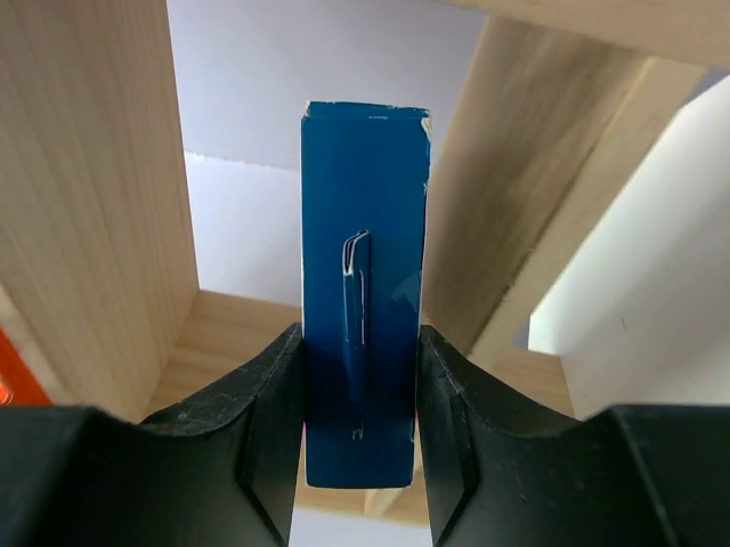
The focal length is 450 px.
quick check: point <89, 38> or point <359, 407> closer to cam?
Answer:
point <359, 407>
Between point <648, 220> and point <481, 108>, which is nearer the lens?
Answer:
point <481, 108>
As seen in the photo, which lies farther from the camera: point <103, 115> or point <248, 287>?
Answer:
point <248, 287>
